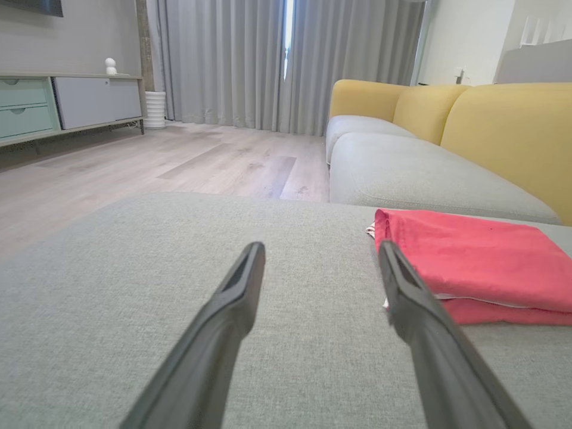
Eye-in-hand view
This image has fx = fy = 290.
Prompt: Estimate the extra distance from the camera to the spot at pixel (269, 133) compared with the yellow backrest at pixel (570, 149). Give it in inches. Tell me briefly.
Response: 114 inches farther.

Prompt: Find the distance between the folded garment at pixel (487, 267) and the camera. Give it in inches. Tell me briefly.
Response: Maybe 10 inches.

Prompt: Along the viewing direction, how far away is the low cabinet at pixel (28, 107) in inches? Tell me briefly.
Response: 70 inches from the camera.

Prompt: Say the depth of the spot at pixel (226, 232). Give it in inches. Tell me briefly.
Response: Its depth is about 15 inches.

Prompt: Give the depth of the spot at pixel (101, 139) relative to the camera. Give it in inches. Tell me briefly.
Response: It's roughly 101 inches from the lens.

